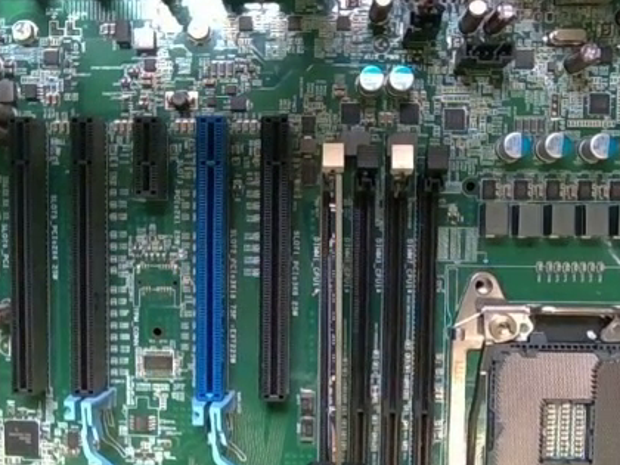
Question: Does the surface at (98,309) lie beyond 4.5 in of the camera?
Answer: yes

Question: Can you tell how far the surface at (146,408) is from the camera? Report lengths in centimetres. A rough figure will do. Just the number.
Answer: 19

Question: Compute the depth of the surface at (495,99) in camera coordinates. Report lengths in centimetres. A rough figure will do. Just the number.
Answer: 19

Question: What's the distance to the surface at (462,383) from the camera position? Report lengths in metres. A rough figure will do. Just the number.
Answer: 0.19

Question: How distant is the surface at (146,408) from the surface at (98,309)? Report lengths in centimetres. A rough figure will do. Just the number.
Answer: 4

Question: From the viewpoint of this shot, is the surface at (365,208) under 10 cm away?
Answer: no

